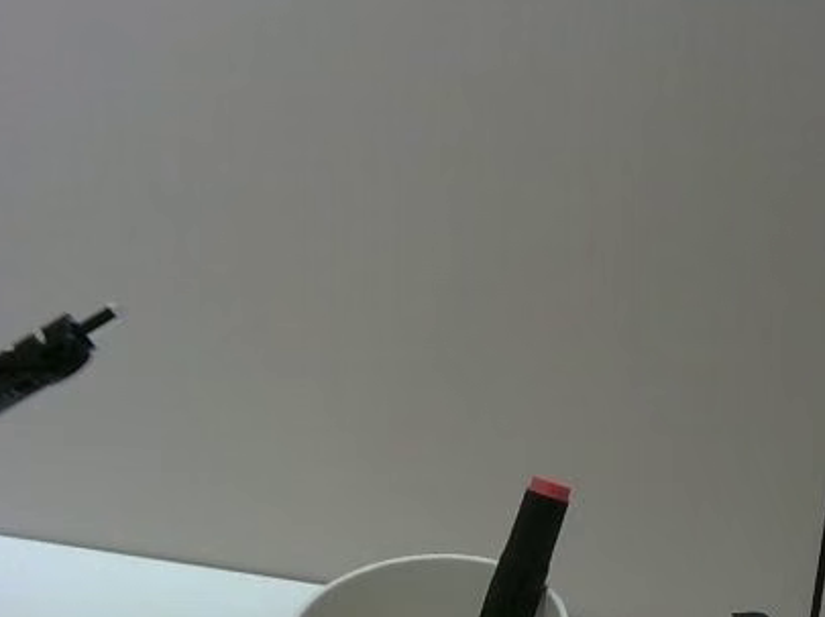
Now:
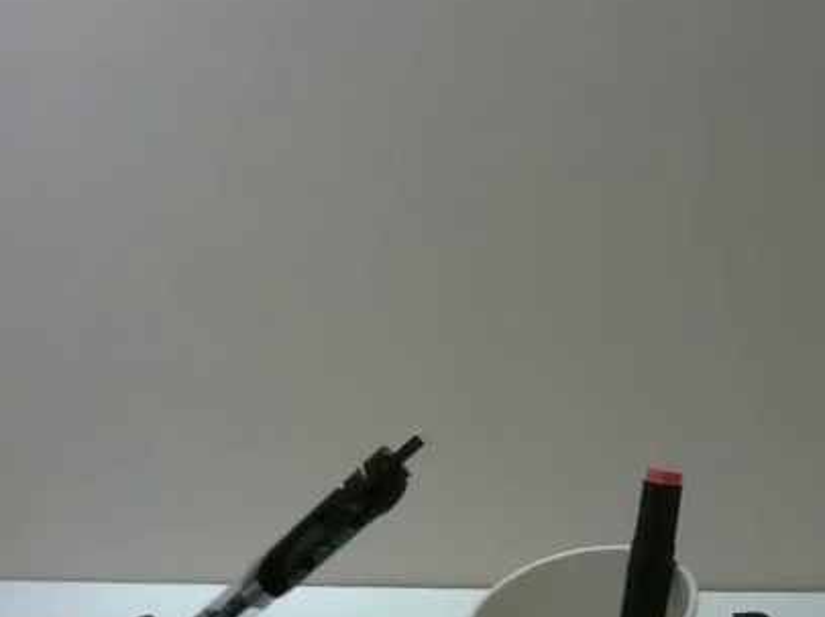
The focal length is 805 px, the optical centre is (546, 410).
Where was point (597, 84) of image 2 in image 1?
[540, 55]
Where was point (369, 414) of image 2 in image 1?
[197, 364]
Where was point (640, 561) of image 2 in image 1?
[508, 579]
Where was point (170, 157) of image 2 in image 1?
[2, 6]
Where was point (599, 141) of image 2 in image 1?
[528, 117]
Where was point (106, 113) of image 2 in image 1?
out of view
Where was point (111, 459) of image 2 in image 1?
out of view
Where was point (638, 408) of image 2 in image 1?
[508, 412]
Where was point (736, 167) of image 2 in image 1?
[665, 180]
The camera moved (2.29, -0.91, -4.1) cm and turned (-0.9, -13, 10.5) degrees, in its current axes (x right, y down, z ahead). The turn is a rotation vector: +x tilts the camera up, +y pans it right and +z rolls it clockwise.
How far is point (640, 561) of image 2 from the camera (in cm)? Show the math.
In image 1: (508, 579)
Lens distortion: small
Without the rotation = (508, 579) rotated by (0.9, 13, -10.5) degrees = (722, 556)
Parallax in x = 722 - 640 = 82 px
Pixels from centre = 722 - 546 = 176 px
Depth = (focal length * move right - pixels from centre * move ahead) / parallax = (805 * 2.29 - 176 * (-4.1)) / 82 = (1843.45 - (-721.6)) / 82 = 2565.05 / 82 = 31.3 cm
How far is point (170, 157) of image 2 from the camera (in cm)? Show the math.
In image 1: (2, 6)
Lens distortion: small
Without the rotation = (2, 6) rotated by (0.9, 13, -10.5) degrees = (178, 119)
Parallax in y = 119 - 157 = -38 px
Pixels from centre = 119 - 410 = -291 px
Depth = (focal length * move down - pixels from centre * move ahead) / parallax = (805 * (-0.91) - (-291) * (-4.1)) / (-38) = (-732.55 - 1193.1) / (-38) = -1925.65 / (-38) = 50.7 cm
